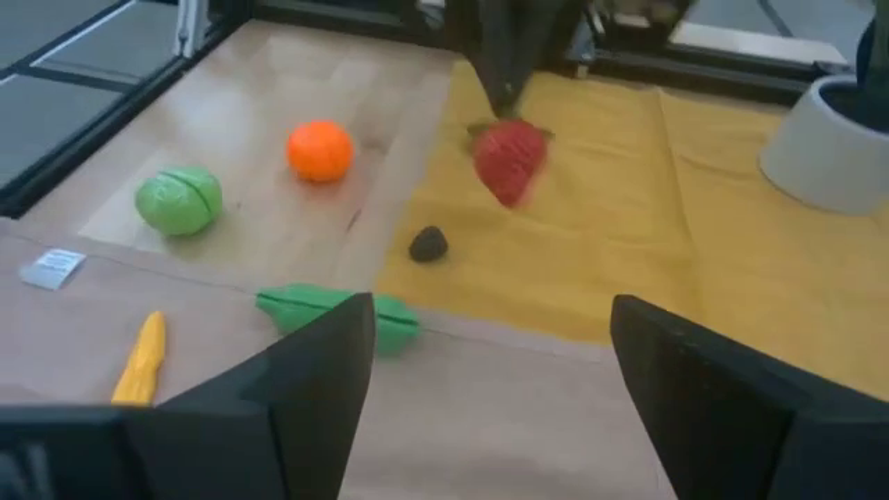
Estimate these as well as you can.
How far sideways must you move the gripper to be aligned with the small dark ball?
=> left by 1.8 centimetres
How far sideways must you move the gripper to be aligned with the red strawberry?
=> right by 1.7 centimetres
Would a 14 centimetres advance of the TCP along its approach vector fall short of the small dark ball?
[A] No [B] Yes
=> [B] Yes
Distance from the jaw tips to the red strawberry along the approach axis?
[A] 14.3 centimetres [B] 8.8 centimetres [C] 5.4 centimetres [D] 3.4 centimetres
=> [B] 8.8 centimetres
